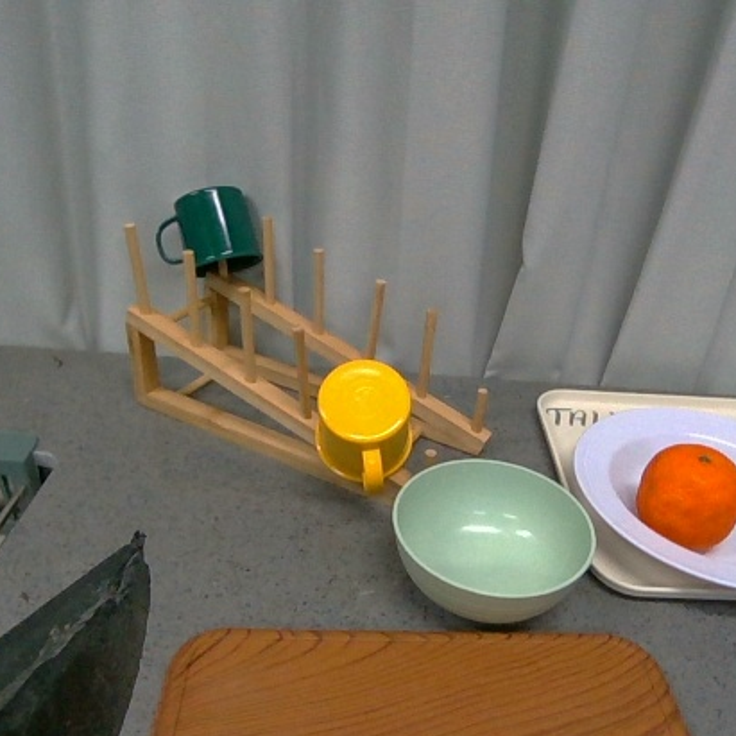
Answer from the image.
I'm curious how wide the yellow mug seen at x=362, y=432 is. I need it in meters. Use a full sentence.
A gripper closing on the yellow mug seen at x=362, y=432 needs an opening of about 0.07m.

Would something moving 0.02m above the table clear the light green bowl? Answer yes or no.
No

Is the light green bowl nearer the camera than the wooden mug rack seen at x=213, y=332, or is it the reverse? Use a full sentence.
For the light green bowl versus the wooden mug rack seen at x=213, y=332, closer to the camera is the light green bowl.

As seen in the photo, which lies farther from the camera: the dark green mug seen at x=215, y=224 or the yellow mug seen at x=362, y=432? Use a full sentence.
As for the dark green mug seen at x=215, y=224 and the yellow mug seen at x=362, y=432, the farther away is the dark green mug.

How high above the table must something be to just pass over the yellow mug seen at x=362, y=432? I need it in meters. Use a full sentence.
Measured up from the table, the highest point of the yellow mug seen at x=362, y=432 is at 0.12m.

